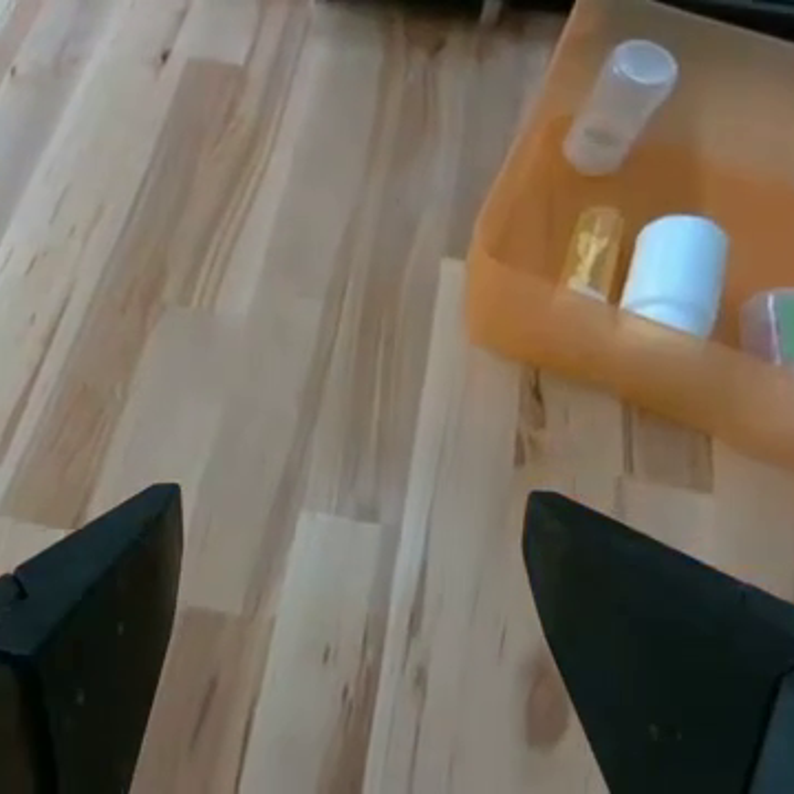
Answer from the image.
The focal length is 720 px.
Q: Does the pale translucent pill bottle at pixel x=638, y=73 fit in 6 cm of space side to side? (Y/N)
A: Y
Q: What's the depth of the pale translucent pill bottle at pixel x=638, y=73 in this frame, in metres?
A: 0.329 m
